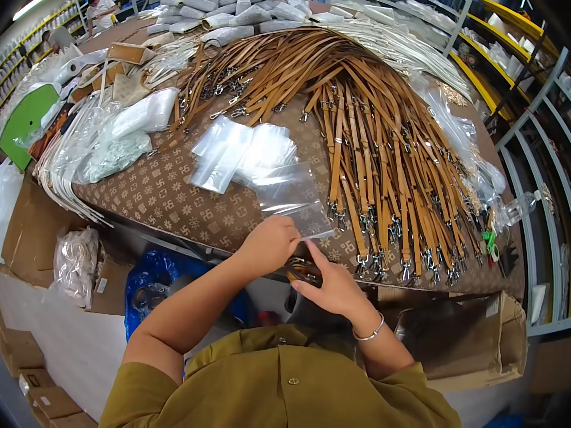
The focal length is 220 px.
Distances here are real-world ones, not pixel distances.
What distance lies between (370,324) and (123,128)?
2.270ft

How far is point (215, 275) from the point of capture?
29.6 cm

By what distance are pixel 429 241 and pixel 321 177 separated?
0.28m

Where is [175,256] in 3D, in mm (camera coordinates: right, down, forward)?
(-534, 205, 958)

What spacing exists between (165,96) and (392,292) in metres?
1.11

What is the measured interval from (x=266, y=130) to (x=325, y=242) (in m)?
0.28

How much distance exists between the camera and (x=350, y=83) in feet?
1.88

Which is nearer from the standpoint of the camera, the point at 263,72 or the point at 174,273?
the point at 263,72

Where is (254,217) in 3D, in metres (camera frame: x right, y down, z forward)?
(-0.059, 0.006, 0.421)

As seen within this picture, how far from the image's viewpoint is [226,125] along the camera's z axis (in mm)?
487

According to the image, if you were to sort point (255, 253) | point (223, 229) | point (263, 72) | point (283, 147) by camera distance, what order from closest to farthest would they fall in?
point (255, 253) → point (223, 229) → point (283, 147) → point (263, 72)

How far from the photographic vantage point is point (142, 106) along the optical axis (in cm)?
42.6

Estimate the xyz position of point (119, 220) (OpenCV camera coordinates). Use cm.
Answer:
(-86.1, 2.8, 90.5)

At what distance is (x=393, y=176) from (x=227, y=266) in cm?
40.8

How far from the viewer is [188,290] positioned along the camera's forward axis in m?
0.28

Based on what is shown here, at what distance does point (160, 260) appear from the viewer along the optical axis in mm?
931

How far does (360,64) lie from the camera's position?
521mm

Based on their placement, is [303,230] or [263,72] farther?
[263,72]

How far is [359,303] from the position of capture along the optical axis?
0.30 m

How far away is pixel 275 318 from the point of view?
2.967 ft

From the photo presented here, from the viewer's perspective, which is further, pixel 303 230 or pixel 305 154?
pixel 305 154

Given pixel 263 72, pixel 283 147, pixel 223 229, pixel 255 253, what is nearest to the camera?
pixel 255 253

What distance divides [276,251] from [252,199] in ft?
0.49
